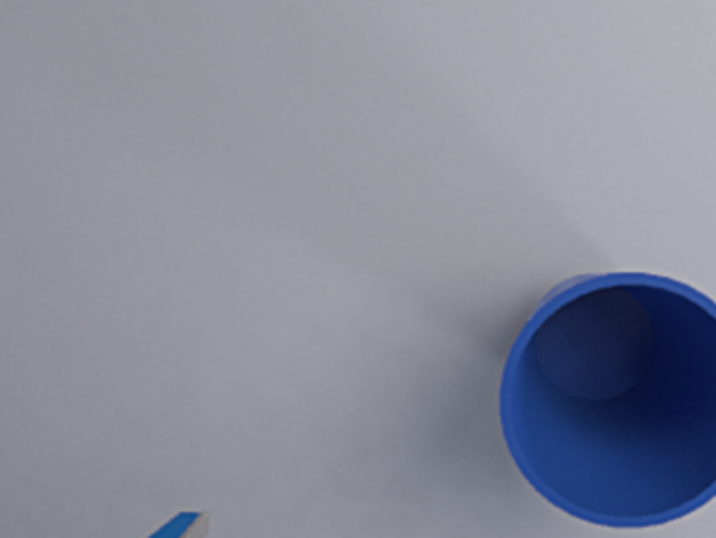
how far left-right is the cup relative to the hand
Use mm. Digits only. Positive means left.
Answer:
-49
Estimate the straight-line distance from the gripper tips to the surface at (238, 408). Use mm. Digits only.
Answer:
166
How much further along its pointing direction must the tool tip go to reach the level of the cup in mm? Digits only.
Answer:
126
